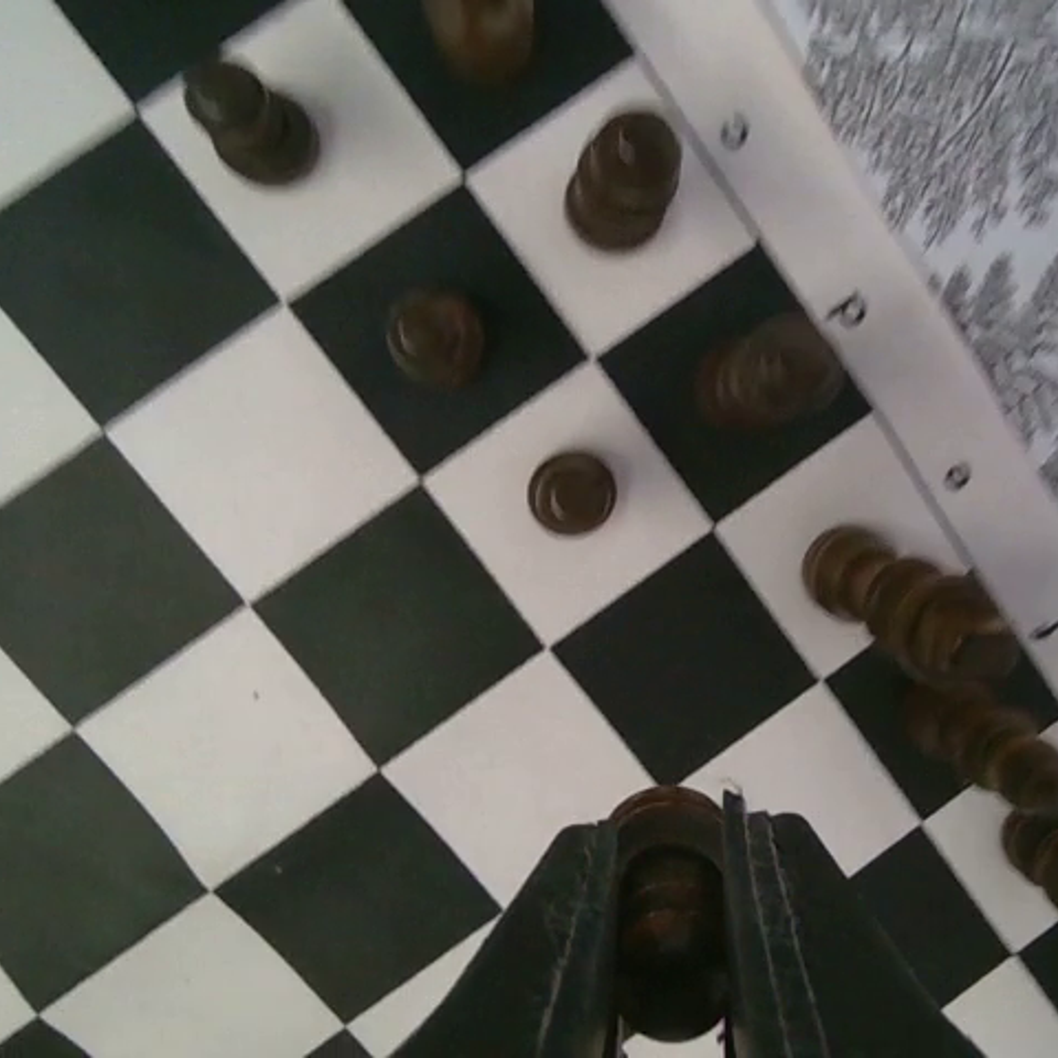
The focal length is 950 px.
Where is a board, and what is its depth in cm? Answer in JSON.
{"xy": [192, 684], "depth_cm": 16.4}
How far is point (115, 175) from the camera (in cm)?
15.2
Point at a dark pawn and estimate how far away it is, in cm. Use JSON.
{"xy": [256, 126], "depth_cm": 13.3}
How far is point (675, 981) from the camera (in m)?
0.069
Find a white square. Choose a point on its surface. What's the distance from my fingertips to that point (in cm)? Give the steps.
Where the fingertips would meet: pixel (686, 874), depth: about 9.5 cm
White square: pixel (516, 181), depth: about 16.1 cm
Ahead = object depth - fingertip depth = 16.1 - 9.5 = 6.6 cm
Right of the fingertips: about -2.8 cm
Down from the fingertips: about -9.5 cm
Distance = sqrt(ahead^2 + right^2 + down^2) = sqrt(6.6^2 + (-2.8)^2 + (-9.5)^2) = 11.9 cm
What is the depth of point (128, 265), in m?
0.154
